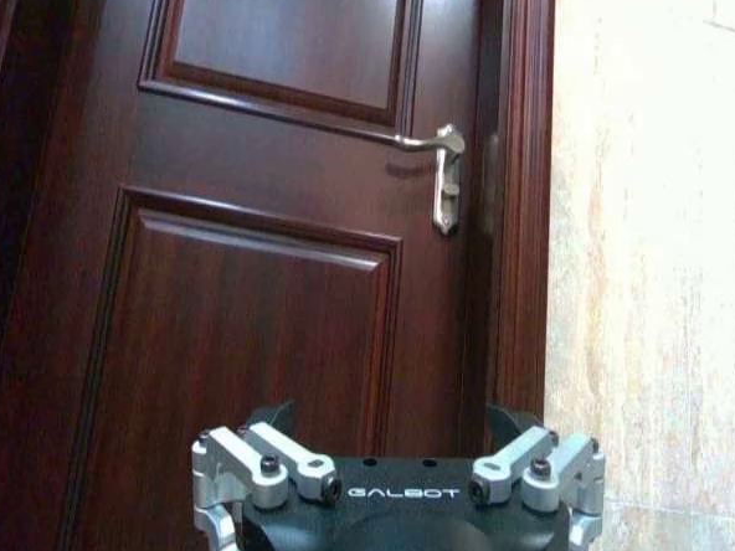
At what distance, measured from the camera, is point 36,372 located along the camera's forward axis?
1.897 feet

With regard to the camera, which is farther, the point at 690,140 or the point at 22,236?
the point at 690,140

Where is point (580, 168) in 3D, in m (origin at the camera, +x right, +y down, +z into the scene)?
(0.331, -0.125, 0.624)

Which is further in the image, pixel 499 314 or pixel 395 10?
pixel 395 10

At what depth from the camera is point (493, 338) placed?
0.575m

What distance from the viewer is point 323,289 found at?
2.133 feet

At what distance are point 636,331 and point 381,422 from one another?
15.61 inches

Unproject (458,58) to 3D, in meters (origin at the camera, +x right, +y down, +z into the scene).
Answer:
(0.167, -0.295, 0.734)

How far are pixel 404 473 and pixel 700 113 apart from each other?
2.617 ft

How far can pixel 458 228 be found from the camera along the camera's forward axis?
685 mm

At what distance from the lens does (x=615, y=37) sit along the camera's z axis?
665mm

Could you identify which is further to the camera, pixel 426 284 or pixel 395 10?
pixel 395 10

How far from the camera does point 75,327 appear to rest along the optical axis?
0.593 metres

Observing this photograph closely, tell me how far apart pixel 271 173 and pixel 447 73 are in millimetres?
341

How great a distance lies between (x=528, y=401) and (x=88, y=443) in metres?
0.621

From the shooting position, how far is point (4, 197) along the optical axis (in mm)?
553

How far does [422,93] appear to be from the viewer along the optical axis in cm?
71.6

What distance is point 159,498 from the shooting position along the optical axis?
1.932ft

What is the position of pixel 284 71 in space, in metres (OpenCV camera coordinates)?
(-0.139, -0.260, 0.688)

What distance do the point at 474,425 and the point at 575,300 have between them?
20.3cm

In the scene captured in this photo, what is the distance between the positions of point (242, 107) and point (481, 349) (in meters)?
0.478
